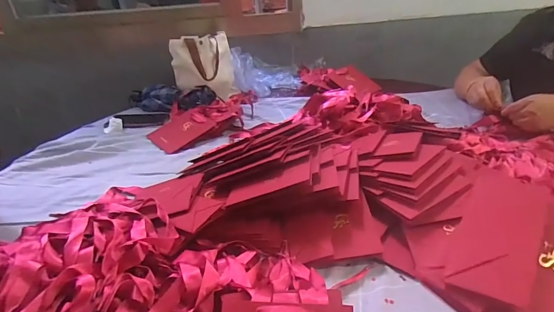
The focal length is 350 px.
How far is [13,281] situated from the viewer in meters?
0.420

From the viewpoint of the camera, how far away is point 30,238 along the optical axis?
48.4cm

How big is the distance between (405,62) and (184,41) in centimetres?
91.3

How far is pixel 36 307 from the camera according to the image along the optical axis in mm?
405

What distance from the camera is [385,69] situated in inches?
59.02

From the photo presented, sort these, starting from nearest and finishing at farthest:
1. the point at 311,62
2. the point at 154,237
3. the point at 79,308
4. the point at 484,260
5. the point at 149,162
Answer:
the point at 484,260, the point at 79,308, the point at 154,237, the point at 149,162, the point at 311,62

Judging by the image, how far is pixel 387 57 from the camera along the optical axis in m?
1.478

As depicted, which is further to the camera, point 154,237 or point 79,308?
point 154,237

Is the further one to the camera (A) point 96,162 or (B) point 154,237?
(A) point 96,162

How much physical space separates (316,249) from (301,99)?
736 mm

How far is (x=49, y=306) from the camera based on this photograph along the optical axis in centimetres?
40.9

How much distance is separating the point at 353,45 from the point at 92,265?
1277 millimetres

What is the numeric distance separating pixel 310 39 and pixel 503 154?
896mm

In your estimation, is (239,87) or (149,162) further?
(239,87)

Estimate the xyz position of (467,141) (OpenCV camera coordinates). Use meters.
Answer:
(0.387, -0.028, 0.698)

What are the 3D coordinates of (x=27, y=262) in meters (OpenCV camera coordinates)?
(-0.302, 0.130, 0.438)

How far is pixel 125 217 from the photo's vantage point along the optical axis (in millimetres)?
558

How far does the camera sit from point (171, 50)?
1130 millimetres

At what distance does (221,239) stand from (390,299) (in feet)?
0.884

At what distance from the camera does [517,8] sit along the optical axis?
4.303 feet

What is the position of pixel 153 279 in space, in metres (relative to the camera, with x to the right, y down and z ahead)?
(-0.160, 0.162, 0.462)

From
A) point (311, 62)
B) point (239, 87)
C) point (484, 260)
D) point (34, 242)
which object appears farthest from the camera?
point (311, 62)

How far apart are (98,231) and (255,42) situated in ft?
3.487
